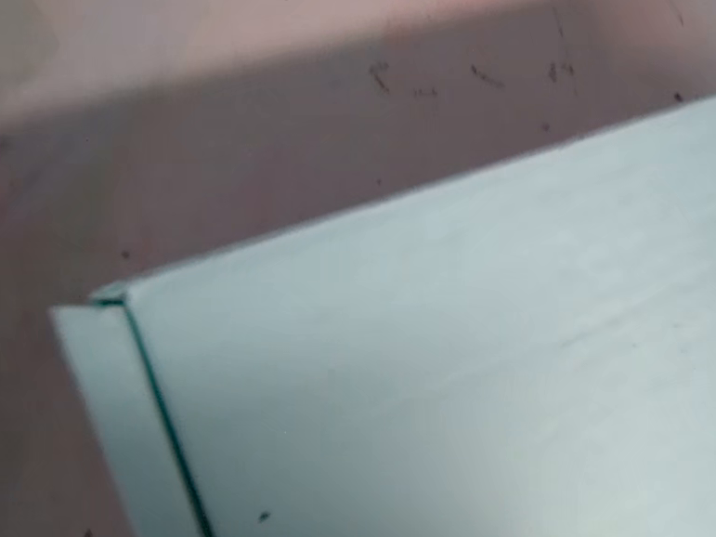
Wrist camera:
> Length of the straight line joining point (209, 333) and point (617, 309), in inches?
2.5in.
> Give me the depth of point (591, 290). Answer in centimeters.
9.6cm.
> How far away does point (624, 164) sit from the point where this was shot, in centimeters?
10.2cm.
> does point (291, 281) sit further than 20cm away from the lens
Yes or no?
No.
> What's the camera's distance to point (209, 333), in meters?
0.079m.
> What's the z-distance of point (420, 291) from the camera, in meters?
0.088m.
